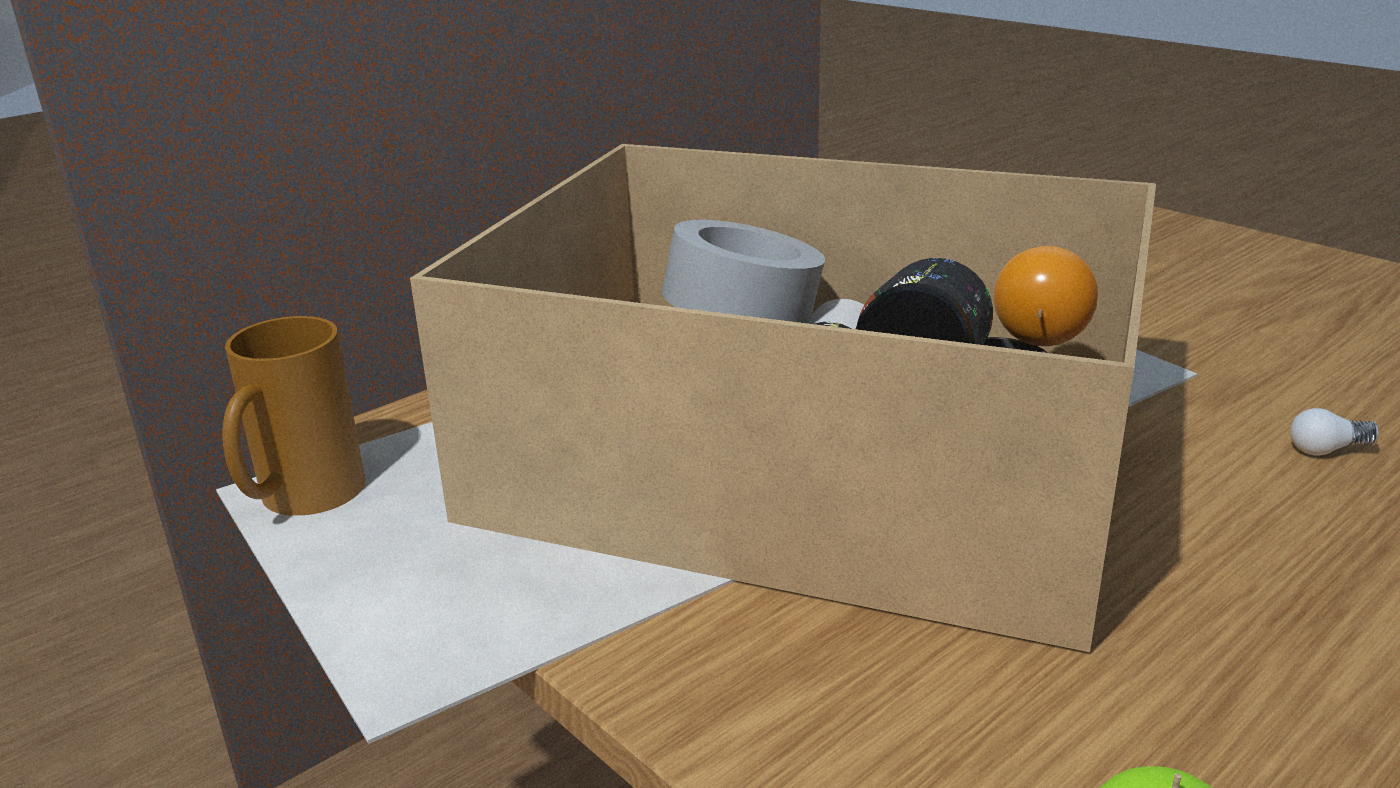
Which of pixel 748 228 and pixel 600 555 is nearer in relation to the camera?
pixel 600 555

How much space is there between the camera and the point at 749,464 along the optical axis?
653 millimetres

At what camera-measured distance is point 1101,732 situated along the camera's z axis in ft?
1.89

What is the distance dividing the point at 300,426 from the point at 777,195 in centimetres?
38.9

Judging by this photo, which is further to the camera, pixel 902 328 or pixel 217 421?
pixel 217 421

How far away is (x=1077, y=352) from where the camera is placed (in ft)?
2.83

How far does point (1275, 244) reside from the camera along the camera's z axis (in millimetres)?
1166

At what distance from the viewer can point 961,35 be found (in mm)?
5315

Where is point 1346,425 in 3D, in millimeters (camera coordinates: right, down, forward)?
(438, 21, 790)

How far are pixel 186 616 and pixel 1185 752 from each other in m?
1.47

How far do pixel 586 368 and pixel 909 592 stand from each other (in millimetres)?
221

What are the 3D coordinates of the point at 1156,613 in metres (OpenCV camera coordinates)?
(0.257, 0.124, 0.658)

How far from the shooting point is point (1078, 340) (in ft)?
2.82

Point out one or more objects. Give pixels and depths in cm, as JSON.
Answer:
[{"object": "bulb", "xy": [1329, 432], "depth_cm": 78.5}]

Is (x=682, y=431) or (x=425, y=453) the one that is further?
(x=425, y=453)

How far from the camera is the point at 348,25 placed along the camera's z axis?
1.13m

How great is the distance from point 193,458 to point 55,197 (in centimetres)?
281.4

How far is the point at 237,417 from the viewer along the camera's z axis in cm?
70.9
